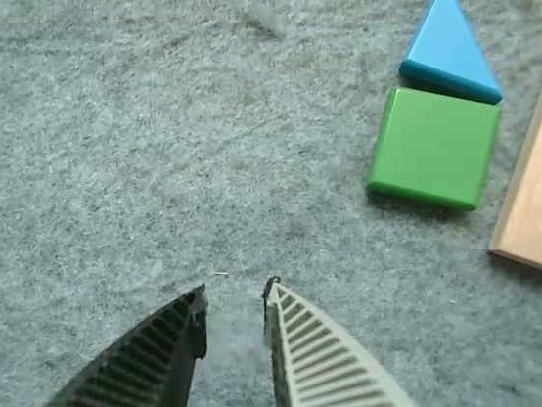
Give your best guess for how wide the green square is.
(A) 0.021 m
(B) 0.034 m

(B)

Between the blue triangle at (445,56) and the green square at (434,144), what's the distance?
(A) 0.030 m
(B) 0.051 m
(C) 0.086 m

(A)

